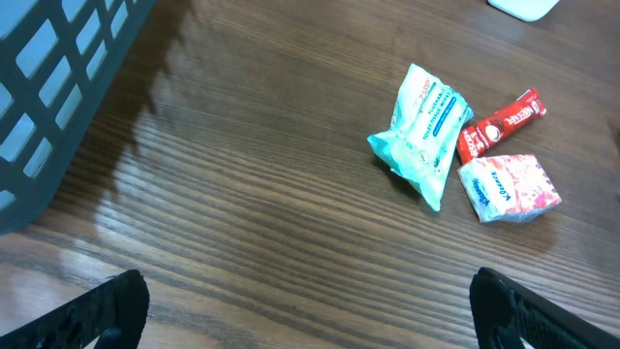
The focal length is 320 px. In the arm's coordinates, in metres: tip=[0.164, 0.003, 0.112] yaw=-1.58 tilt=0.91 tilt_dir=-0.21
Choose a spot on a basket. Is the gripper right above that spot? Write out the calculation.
Basket: at (65, 37)
Where the gripper would land: (259, 302)
Gap right in the image ≈ -0.114 m
Gap up in the image ≈ 0.114 m
Image right, in the arm's axes = (cos(yaw), sin(yaw)) = (cos(-1.58), sin(-1.58)) = (-0.009, -1.000)
Image up, in the arm's axes = (-sin(yaw), cos(yaw)) = (1.000, -0.009)
Move = gap right * image right + gap up * image up = -0.114 * (-0.009, -1.000) + 0.114 * (1.000, -0.009) = (0.115, 0.113) m
New position = tip + move = (0.164, 0.003) + (0.115, 0.113) = (0.279, 0.116) m
Distance to move = sqrt(0.115^2 + 0.113^2) = 0.161 m
Lined up (within 0.02 m)? 0.161 >= 0.02, so no
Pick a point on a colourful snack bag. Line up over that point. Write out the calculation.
Colourful snack bag: at (507, 183)
Where the gripper would land: (259, 302)
Gap right in the image ≈ 0.201 m
Gap up in the image ≈ 0.098 m
Image right, in the arm's axes = (cos(yaw), sin(yaw)) = (cos(-1.58), sin(-1.58)) = (-0.009, -1.000)
Image up, in the arm's axes = (-sin(yaw), cos(yaw)) = (1.000, -0.009)
Move = gap right * image right + gap up * image up = 0.201 * (-0.009, -1.000) + 0.098 * (1.000, -0.009) = (0.096, -0.202) m
New position = tip + move = (0.164, 0.003) + (0.096, -0.202) = (0.260, -0.199) m
Distance to move = sqrt(0.096^2 + (-0.202)^2) = 0.224 m
Already lined up (within 0.02 m)? 0.224 >= 0.02, so no
